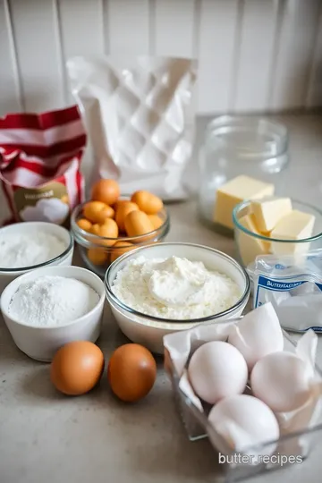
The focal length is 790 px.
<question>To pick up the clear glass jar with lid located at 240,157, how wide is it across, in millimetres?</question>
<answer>approximately 145 mm</answer>
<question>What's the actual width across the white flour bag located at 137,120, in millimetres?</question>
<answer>approximately 204 mm</answer>
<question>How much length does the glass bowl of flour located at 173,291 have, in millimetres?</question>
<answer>approximately 149 mm</answer>
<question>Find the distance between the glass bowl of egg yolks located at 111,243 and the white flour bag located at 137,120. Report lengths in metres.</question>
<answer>approximately 0.214 m</answer>
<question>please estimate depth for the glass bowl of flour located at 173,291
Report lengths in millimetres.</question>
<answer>approximately 822 mm</answer>
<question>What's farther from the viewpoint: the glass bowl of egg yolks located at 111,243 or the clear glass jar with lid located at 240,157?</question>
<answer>the clear glass jar with lid</answer>
